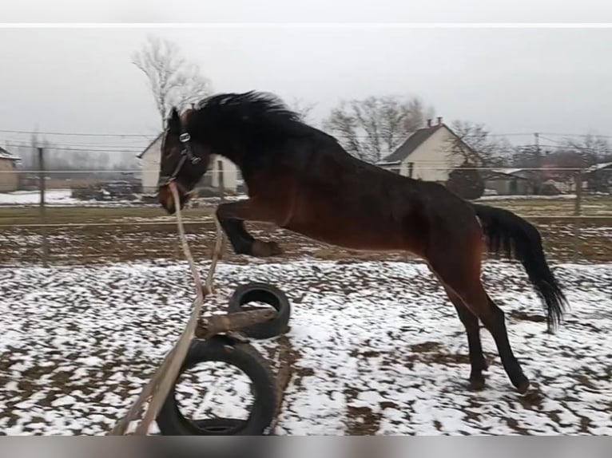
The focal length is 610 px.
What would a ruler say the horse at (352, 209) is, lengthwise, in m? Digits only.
2.65
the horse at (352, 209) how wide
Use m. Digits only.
0.53
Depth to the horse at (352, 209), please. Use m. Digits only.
3.64
